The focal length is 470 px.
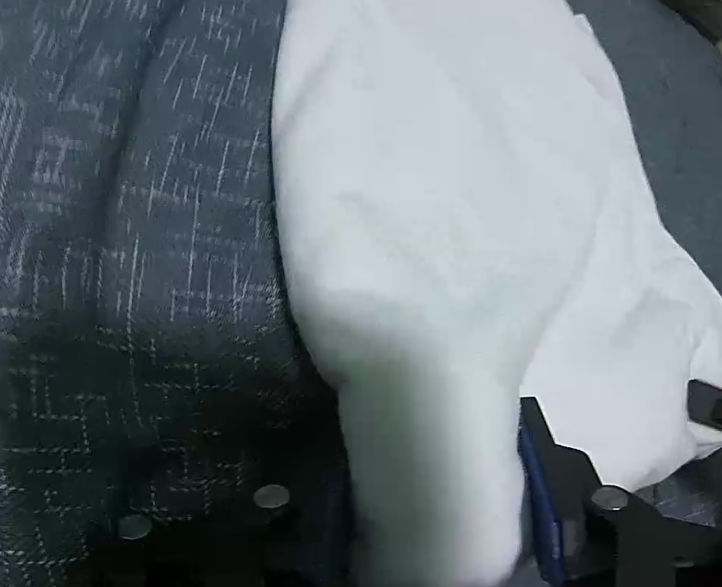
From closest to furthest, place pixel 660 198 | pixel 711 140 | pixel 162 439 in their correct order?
pixel 162 439 < pixel 660 198 < pixel 711 140

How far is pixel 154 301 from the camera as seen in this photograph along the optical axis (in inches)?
4.28

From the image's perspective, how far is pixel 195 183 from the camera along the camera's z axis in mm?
121

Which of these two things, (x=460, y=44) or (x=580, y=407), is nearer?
(x=580, y=407)

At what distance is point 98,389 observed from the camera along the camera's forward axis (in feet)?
0.310

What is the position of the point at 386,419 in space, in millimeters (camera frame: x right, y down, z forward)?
(5, 28, 100)

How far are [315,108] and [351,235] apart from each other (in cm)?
4.1

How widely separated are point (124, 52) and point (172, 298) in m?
0.077

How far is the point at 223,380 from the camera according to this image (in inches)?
4.46

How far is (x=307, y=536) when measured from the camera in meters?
0.074

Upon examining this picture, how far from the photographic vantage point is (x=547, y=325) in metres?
0.140

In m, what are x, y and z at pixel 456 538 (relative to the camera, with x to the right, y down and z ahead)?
(0.018, 0.051, 0.087)

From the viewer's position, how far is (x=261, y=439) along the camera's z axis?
4.51 inches

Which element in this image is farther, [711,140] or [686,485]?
[711,140]

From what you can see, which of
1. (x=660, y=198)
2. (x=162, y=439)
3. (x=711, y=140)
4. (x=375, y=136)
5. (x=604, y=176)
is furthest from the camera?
(x=711, y=140)

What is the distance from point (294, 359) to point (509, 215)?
0.266ft

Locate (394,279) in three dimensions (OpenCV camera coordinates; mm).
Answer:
(8, -3, 114)

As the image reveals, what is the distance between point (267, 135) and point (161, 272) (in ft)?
0.178

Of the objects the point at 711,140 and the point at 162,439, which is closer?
the point at 162,439

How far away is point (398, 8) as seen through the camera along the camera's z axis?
6.04 inches

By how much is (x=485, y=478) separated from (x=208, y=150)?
11.1 cm

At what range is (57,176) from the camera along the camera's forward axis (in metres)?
0.095

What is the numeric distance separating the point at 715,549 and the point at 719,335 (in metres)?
0.182
